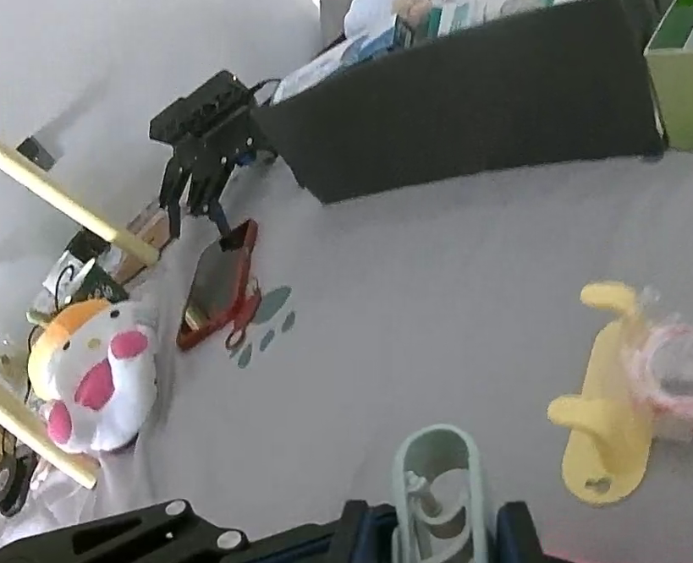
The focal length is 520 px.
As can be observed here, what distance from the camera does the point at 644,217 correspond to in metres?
0.254

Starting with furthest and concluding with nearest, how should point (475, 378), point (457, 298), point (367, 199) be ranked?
1. point (367, 199)
2. point (457, 298)
3. point (475, 378)

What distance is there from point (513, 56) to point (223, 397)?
0.987 ft

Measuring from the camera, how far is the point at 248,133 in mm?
596

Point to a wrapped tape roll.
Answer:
(684,377)

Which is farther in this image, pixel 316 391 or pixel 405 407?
pixel 316 391

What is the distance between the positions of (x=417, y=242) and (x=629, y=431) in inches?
8.51

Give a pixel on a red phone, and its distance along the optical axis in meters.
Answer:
[219,284], 0.497 meters

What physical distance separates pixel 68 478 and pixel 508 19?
523 millimetres

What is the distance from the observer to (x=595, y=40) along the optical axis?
0.254 metres

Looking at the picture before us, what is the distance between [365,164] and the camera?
42.7cm

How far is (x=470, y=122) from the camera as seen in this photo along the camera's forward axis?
13.59 inches

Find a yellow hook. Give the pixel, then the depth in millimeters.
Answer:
[604, 402], 158 millimeters

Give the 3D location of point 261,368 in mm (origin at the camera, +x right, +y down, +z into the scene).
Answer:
(-60, 59, 360)

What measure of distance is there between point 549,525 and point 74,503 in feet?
1.382

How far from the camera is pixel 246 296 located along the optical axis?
17.89 inches

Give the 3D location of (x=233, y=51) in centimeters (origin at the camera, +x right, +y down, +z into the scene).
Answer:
(-31.2, -60.7, 125.4)

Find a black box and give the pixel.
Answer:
(477, 81)

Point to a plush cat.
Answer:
(96, 377)

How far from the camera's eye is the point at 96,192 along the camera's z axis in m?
1.019

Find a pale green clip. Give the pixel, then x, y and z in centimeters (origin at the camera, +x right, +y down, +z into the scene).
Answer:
(439, 521), at (2.0, 5.3, 10.6)

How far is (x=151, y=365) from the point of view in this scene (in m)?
0.402
